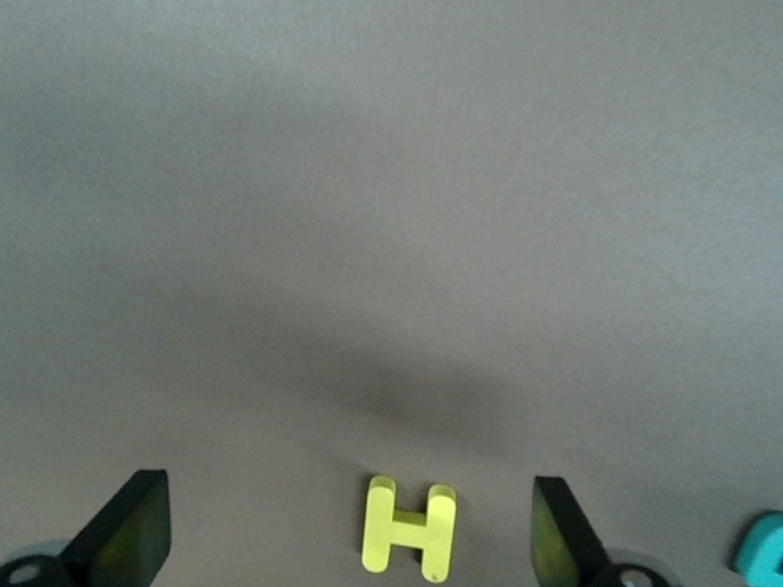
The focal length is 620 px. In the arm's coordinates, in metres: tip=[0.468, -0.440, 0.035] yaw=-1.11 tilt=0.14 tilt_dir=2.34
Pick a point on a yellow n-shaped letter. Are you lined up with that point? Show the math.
Yellow n-shaped letter: pixel (391, 527)
Spot straight below the gripper: (376, 441)
Gap right in the image ≈ 0.006 m
Gap up in the image ≈ -0.026 m
Image right, in the arm's axes = (cos(yaw), sin(yaw)) = (cos(-1.11), sin(-1.11)) = (0.445, -0.896)
Image up, in the arm's axes = (-sin(yaw), cos(yaw)) = (0.896, 0.445)
Move = gap right × image right + gap up × image up = 0.006 × (0.445, -0.896) + (-0.026) × (0.896, 0.445) = (-0.021, -0.017) m
Target = tip + move = (0.468, -0.440) + (-0.021, -0.017) = (0.447, -0.457) m
Distance to move = √((-0.021)² + (-0.017)²) = 0.027 m
Lined up (within 0.02 m)? 0.027 ≥ 0.02, so no
